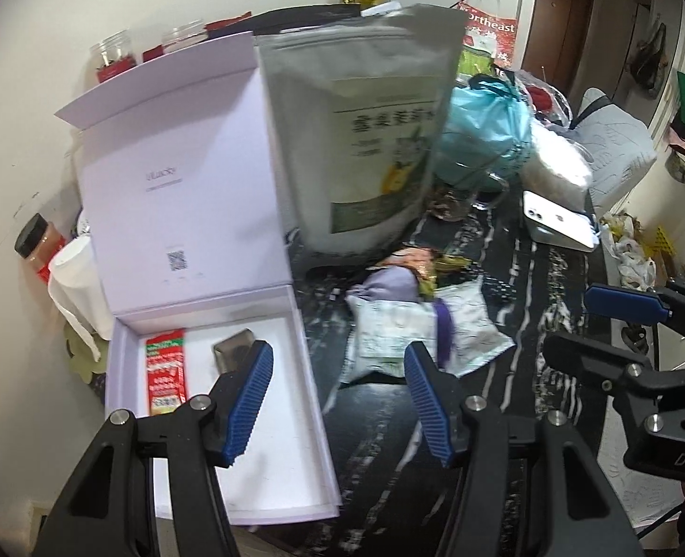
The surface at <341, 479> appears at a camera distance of 260 mm.
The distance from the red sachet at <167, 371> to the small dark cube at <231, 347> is 104 mm.
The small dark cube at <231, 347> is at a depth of 310 mm.
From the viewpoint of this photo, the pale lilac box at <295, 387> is 315 mm away.
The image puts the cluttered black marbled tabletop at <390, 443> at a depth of 281 mm.
